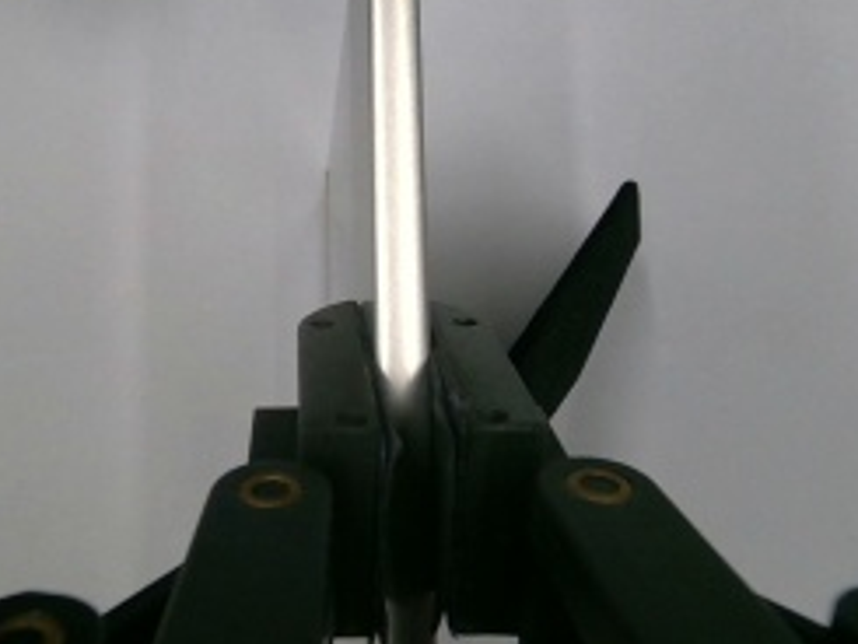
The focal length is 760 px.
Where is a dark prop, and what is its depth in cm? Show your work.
Location: (583, 299)
Edge pixels: (559, 277), (608, 310)
Apparent size = sqrt((608 - 559)**2 + (310 - 277)**2) = 59 px
Actual size ~ 1.8 cm
Distance = focal length * actual size / apparent size = 760 * 1.8 / 59 = 23.2 cm
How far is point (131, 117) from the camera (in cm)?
25.4
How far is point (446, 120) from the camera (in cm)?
24.5
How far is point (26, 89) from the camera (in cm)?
25.7
